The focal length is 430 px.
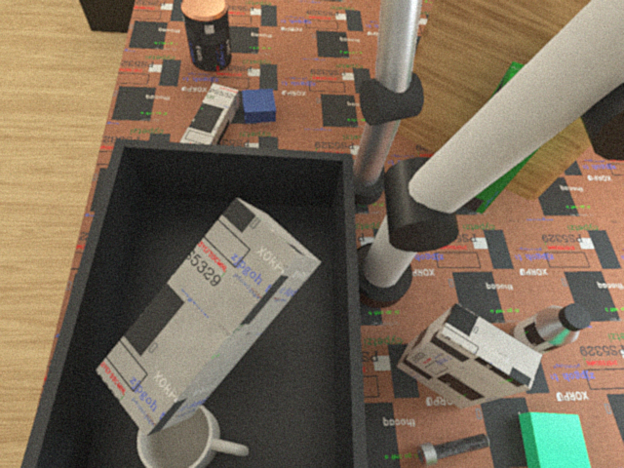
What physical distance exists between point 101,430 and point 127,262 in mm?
201

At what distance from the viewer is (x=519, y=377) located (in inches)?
15.61

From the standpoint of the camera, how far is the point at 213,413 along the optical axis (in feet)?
1.649

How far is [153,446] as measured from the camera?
0.458 meters

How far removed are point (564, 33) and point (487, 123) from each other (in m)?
0.073

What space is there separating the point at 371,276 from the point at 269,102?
0.352 metres

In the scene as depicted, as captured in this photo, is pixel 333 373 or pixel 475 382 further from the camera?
pixel 333 373

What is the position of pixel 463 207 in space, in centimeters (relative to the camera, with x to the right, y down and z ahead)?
(24.2, -4.3, 68.0)

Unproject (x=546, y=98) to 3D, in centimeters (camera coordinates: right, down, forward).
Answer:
(15.5, -8.9, 28.2)

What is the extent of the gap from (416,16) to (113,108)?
517 mm

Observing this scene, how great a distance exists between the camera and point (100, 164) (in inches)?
25.84

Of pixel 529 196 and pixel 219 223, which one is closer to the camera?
pixel 219 223

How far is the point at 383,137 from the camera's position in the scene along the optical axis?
0.545 m

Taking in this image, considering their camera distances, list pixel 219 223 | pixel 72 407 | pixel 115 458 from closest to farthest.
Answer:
pixel 219 223
pixel 72 407
pixel 115 458

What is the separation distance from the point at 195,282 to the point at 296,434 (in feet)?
0.814

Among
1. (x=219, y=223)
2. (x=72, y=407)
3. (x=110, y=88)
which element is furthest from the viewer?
(x=110, y=88)

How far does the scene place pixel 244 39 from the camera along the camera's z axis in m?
0.821

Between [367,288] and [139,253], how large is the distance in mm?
315

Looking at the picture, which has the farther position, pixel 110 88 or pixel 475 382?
pixel 110 88

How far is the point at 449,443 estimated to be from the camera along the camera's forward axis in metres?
0.500

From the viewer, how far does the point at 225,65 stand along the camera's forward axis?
2.523ft

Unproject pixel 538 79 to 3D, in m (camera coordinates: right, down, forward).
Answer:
(0.150, -0.102, 0.282)

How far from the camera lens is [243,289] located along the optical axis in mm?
356
